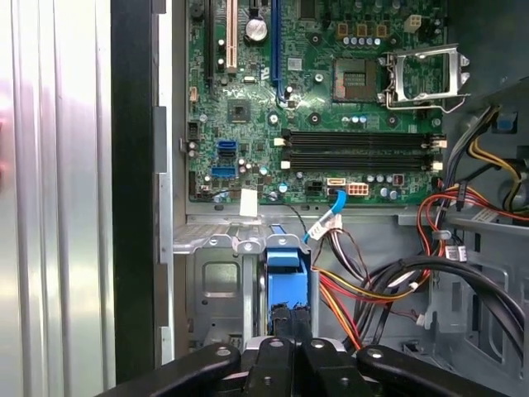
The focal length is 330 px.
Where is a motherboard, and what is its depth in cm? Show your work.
Location: (293, 121)
Edges: (188, 102), (436, 102)
Size in the image = 436 − 188 = 248 px
Physical size ≈ 23.3 cm
Distance = focal length × physical size / size in the image = 330 × 23.3 / 248 = 31.0 cm
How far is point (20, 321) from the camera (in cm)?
32.5
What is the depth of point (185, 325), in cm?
31.6
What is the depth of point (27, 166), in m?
0.32
